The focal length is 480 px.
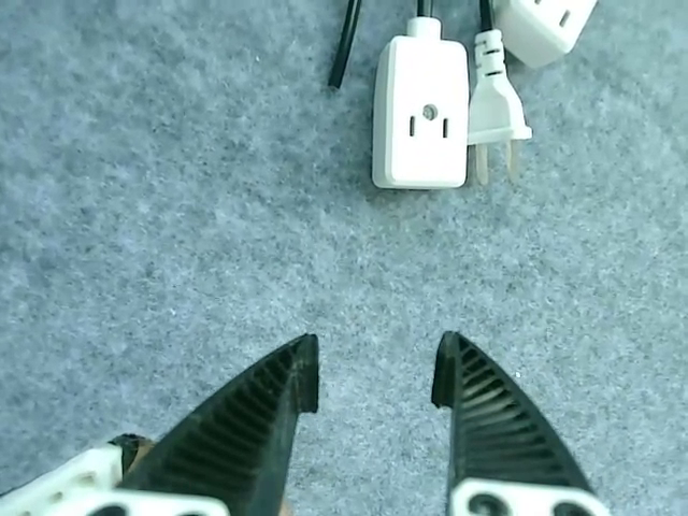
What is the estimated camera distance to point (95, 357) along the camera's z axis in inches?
6.53

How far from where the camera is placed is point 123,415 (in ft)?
0.56

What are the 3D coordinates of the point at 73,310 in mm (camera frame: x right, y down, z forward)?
(-95, 17, 163)

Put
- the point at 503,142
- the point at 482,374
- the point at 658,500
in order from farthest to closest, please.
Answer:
the point at 658,500 > the point at 503,142 > the point at 482,374

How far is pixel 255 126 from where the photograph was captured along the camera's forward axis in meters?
0.17

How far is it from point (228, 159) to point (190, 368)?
0.247 ft

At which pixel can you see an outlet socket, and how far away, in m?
[421, 108], 0.161 m

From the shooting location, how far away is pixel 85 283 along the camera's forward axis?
16.3cm

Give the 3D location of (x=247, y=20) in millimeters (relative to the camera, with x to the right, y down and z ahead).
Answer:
(-37, -80, 164)

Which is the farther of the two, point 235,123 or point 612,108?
point 612,108

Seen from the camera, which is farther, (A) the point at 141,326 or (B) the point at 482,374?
(A) the point at 141,326

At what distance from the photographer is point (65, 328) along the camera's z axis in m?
0.16

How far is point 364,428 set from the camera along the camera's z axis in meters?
0.19

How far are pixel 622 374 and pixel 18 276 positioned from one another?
243 millimetres

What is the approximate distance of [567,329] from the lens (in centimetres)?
21.0

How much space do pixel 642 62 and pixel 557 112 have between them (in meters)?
0.04

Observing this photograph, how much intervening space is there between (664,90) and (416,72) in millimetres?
119

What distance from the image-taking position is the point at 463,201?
191 mm
